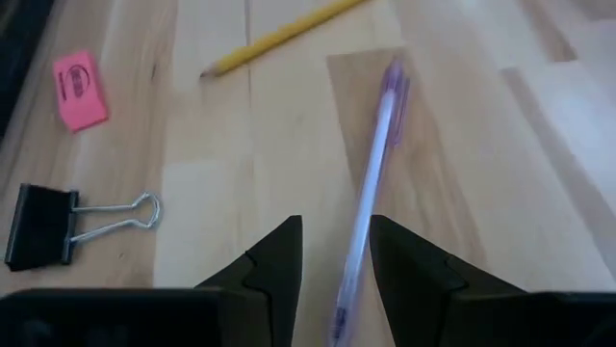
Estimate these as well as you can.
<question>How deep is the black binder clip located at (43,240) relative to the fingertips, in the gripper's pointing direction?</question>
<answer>1.1 centimetres forward.</answer>
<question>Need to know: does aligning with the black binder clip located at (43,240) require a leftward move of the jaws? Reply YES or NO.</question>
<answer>YES</answer>
